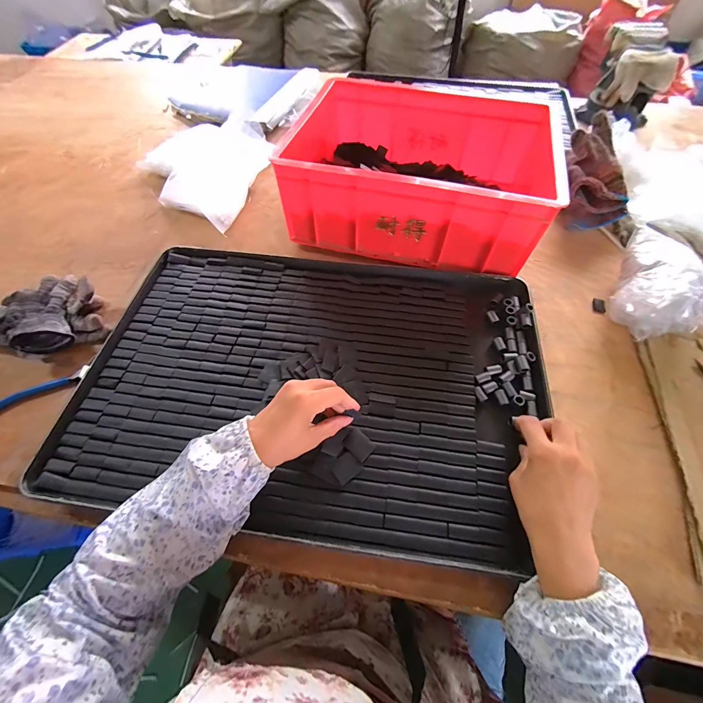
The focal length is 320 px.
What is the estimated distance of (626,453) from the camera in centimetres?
38.9

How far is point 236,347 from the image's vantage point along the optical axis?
1.486 feet

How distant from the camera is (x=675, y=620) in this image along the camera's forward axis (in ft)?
1.058

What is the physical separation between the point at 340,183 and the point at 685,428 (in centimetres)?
54.0

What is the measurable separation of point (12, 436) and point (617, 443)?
75.5cm

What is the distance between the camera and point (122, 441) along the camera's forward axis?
0.390m

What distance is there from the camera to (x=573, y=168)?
58.8 centimetres

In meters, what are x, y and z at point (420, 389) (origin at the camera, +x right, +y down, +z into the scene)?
(0.089, 0.049, 0.418)

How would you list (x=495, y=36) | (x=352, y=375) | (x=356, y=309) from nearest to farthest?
(x=352, y=375) < (x=356, y=309) < (x=495, y=36)

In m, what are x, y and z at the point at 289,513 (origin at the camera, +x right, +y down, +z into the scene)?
(-0.066, 0.172, 0.343)

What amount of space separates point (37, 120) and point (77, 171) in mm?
320

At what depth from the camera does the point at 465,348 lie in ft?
1.471

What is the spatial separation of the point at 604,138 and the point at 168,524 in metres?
0.855

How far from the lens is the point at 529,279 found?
1.752 feet

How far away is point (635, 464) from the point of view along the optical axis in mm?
380

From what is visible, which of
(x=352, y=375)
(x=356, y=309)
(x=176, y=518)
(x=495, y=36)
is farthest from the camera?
(x=495, y=36)

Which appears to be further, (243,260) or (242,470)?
(243,260)

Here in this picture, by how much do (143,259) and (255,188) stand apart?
0.262m

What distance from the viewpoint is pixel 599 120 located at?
0.577m

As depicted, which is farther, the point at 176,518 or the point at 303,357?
the point at 303,357

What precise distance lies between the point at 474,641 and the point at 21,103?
5.145 ft

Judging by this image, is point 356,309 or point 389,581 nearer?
point 389,581

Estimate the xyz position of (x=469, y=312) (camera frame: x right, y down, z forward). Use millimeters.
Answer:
(178, -59, 487)
